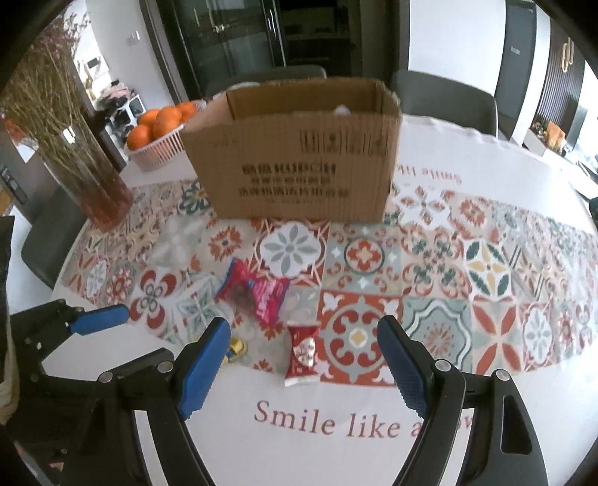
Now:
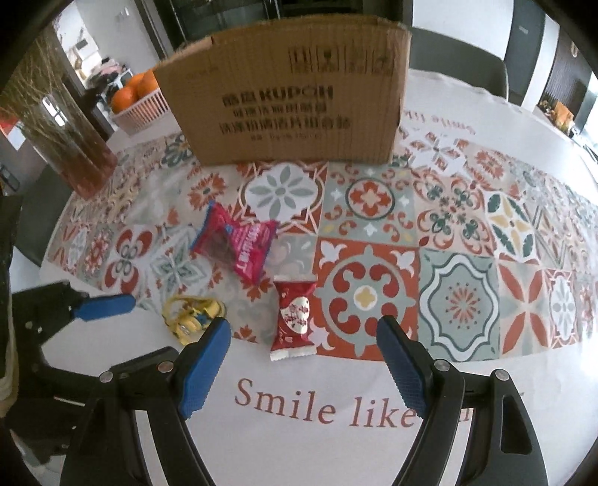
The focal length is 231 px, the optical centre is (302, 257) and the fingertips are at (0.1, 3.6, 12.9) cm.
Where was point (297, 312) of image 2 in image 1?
[305, 349]
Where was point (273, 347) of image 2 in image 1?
[286, 376]
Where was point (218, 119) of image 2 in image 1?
[237, 183]
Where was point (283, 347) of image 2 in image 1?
[294, 376]
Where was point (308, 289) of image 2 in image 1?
[313, 331]
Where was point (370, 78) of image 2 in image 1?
[366, 158]
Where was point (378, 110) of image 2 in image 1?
[373, 183]
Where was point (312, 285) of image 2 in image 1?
[317, 329]
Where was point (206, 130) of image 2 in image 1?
[226, 191]
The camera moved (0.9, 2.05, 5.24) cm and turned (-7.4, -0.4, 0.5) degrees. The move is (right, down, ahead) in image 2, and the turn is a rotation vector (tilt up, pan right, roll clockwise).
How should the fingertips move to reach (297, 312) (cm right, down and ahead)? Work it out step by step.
Same point in image 1: (305, 349)
Lens distortion: too large to triangulate
Depth by eye ≈ 16.3 cm
Right of the camera = (x - centre x) × depth / focal length = (297 - 302) × 16.3 / 231 = -0.4 cm
Down from the camera = (y - centre y) × depth / focal length = (312 - 257) × 16.3 / 231 = 3.9 cm
Offset = (right, down, depth) - fingertips = (-0.4, 3.9, 16.3) - (0.1, 3.6, 12.9) = (-0.5, 0.3, 3.4) cm
Would closing now pinch that exact spot? no
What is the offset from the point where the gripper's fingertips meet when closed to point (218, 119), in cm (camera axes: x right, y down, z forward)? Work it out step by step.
Same point in image 1: (237, 183)
Lens distortion: too large to triangulate
Depth by eye ≈ 19.3 cm
Right of the camera ≈ -8.5 cm
Down from the camera ≈ -14.1 cm
Offset = (right, down, depth) - fingertips = (-8.5, -14.1, 19.3) - (0.1, 3.6, 12.9) = (-8.6, -17.7, 6.4) cm
Would closing now pinch that exact spot? no
